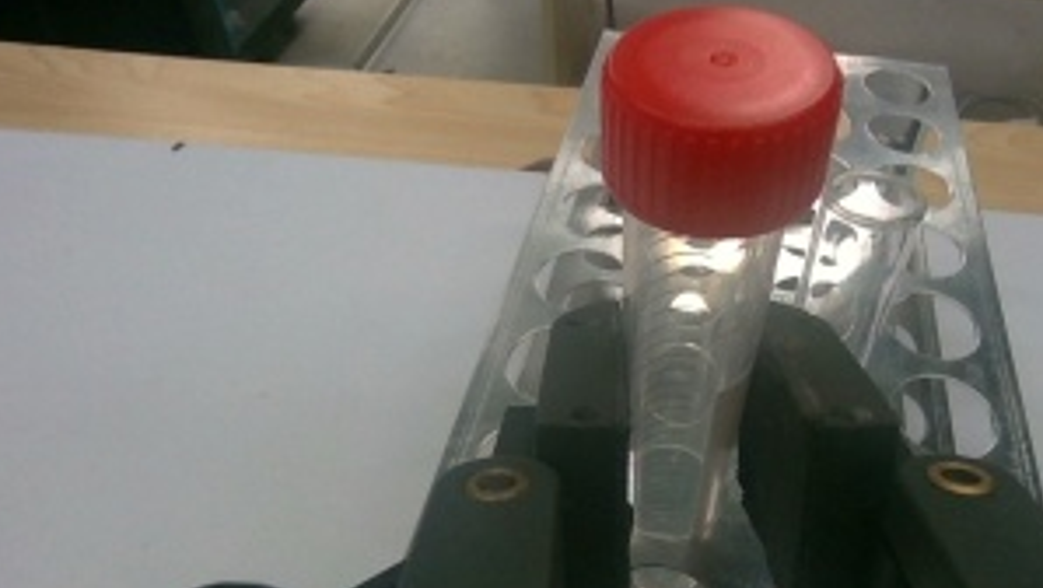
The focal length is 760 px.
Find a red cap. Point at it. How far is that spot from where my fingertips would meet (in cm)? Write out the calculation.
Where the fingertips would meet: at (689, 418), depth ≈ 11.2 cm
Red cap: at (719, 85), depth ≈ 6.3 cm
Forward = object depth - fingertip depth = 6.3 - 11.2 = -4.9 cm
Right of the fingertips ≈ -0.1 cm
Down from the fingertips ≈ -3.1 cm
Distance = √(forward² + right² + down²) = √((-4.9)² + (-0.1)² + (-3.1)²) = 5.8 cm
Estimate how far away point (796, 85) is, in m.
0.064
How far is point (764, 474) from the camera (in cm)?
8.9
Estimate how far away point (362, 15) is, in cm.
180.6
